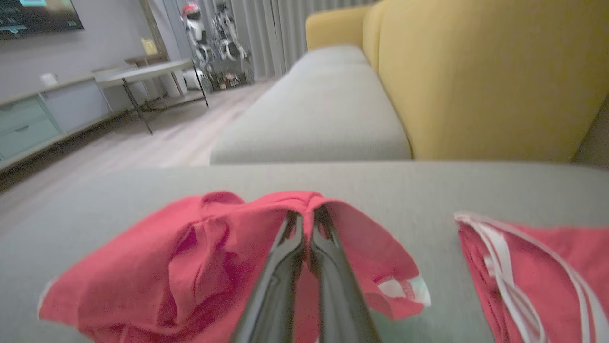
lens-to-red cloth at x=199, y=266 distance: 0.145 meters
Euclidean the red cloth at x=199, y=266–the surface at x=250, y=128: 0.595 meters
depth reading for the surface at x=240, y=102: 2.464 meters
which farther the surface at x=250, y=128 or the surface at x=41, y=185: The surface at x=41, y=185
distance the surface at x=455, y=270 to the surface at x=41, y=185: 2.234 meters
